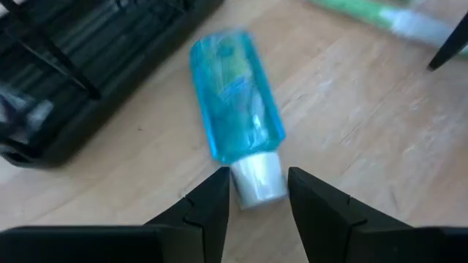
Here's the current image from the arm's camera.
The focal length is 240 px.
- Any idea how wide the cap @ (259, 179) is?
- 2.1 cm
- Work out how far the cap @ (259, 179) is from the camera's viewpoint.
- 10.4 cm
